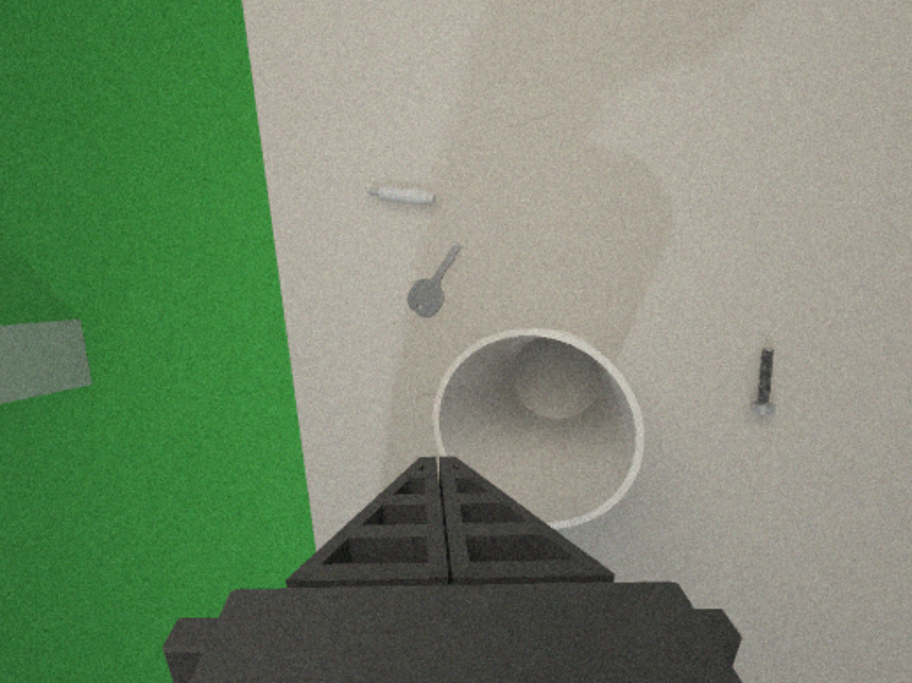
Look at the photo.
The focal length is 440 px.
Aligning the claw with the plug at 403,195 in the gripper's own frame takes 1 inch to the left and 3 inches up.
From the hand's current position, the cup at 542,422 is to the right.
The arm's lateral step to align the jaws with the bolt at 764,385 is 7 inches to the right.
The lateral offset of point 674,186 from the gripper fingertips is 6 inches to the right.
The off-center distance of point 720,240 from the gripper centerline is 7 inches to the right.
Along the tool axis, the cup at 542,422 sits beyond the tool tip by 6 inches.
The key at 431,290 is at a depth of 13 inches.
